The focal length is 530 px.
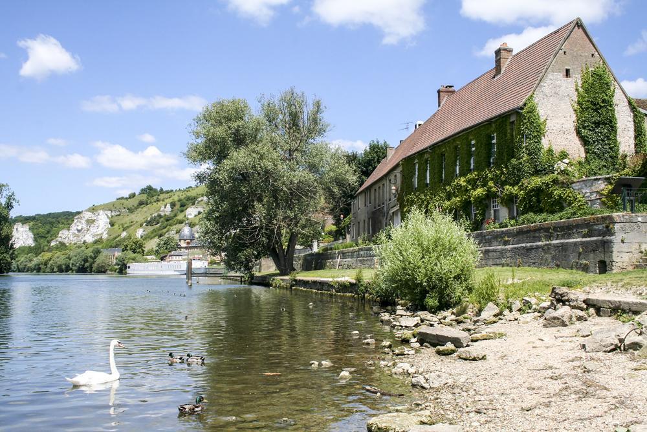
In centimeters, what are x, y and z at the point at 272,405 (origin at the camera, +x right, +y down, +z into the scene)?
(-91, 335, 939)

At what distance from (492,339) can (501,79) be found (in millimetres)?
25355

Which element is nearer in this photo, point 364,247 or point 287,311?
point 287,311

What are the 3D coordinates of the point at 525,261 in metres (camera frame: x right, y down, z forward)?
(8.58, 1.95, 22.58)

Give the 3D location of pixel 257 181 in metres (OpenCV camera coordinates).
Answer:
(-5.37, -2.77, 42.94)

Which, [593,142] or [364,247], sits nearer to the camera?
[593,142]

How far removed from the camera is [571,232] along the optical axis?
20344mm

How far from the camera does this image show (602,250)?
1866 centimetres

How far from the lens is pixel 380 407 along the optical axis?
909 cm

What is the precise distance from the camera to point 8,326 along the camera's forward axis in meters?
21.1

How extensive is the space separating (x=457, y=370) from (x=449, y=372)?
0.16m

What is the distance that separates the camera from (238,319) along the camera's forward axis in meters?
22.4

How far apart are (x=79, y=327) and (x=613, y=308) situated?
1847 centimetres

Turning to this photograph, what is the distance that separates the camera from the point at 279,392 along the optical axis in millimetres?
10227

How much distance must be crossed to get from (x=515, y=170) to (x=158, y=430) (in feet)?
81.9

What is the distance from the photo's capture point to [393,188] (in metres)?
43.8

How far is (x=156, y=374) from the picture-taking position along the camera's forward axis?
1215 cm

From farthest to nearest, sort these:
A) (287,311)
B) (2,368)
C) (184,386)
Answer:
1. (287,311)
2. (2,368)
3. (184,386)

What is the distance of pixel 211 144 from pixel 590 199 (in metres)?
29.5

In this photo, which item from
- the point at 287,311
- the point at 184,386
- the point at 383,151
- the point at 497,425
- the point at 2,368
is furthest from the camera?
the point at 383,151

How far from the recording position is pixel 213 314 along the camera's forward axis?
984 inches

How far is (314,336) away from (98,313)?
14.5 meters
